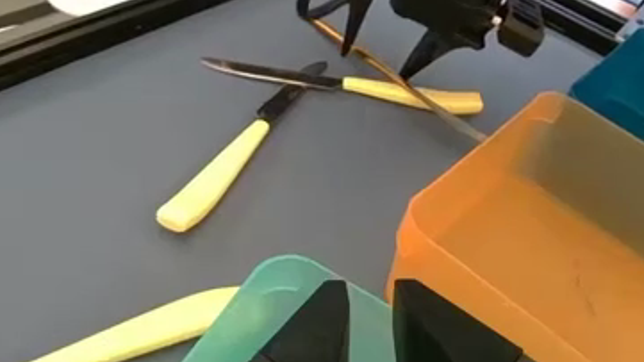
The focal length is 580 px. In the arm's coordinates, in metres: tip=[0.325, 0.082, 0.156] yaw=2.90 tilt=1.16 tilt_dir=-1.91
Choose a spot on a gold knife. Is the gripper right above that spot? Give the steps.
Gold knife: at (175, 321)
Where the gripper would land: below the picture
Offset right in the picture: about -0.042 m
Offset up in the picture: about 0.090 m
Picture right, in the arm's axes = (cos(yaw), sin(yaw)) = (cos(2.90), sin(2.90)) = (-0.971, 0.239)
Picture up, in the arm's axes = (-sin(yaw), cos(yaw)) = (-0.239, -0.971)
Move = offset right * picture right + offset up * picture up = -0.042 * (-0.971, 0.239) + 0.090 * (-0.239, -0.971) = (0.019, -0.097) m
Goal = tip + move = (0.325, 0.082) + (0.019, -0.097) = (0.344, -0.015) m
Length of the move = sqrt(0.019^2 + (-0.097)^2) = 0.099 m
Lined up (within 0.02 m)? 0.099 >= 0.02, so no
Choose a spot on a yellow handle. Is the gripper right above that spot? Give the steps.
Yellow handle: at (191, 204)
Where the gripper would land: below the picture
Offset right in the picture: about -0.046 m
Offset up in the picture: about 0.164 m
Picture right, in the arm's axes = (cos(yaw), sin(yaw)) = (cos(2.90), sin(2.90)) = (-0.971, 0.239)
Picture up, in the arm's axes = (-sin(yaw), cos(yaw)) = (-0.239, -0.971)
Move = offset right * picture right + offset up * picture up = -0.046 * (-0.971, 0.239) + 0.164 * (-0.239, -0.971) = (0.005, -0.170) m
Goal = tip + move = (0.325, 0.082) + (0.005, -0.170) = (0.330, -0.088) m
Length of the move = sqrt(0.005^2 + (-0.170)^2) = 0.170 m
Lined up (within 0.02 m)? 0.170 >= 0.02, so no
